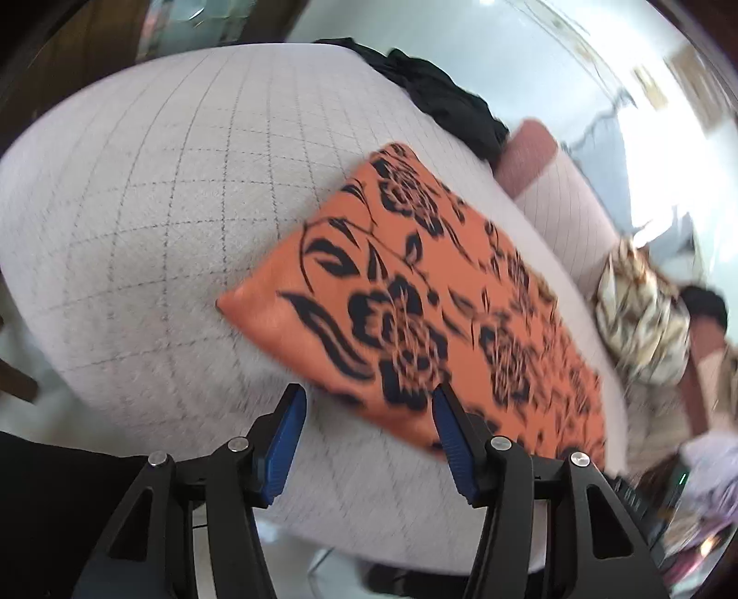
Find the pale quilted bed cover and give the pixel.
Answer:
(138, 221)

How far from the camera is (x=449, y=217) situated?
0.745 ft

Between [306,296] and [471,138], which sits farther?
[471,138]

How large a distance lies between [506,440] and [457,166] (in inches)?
16.89

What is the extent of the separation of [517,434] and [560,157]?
66.8 cm

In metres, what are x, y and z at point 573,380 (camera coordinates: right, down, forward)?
(0.256, 0.079, 0.279)

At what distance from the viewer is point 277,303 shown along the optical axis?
99mm

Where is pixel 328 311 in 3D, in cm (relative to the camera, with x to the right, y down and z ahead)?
(-1.6, -0.2, 11.2)

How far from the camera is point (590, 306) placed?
1.930 feet

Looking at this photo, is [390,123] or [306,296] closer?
[306,296]

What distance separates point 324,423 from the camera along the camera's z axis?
14.0 cm

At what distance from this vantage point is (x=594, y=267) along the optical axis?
1.754 feet

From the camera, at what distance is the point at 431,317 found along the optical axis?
157 millimetres

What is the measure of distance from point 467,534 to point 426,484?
67 mm

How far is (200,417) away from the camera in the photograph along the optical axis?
10.6cm

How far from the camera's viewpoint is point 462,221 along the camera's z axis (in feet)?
0.795

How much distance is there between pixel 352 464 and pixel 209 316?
0.107m

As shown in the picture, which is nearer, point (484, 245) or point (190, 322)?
point (190, 322)
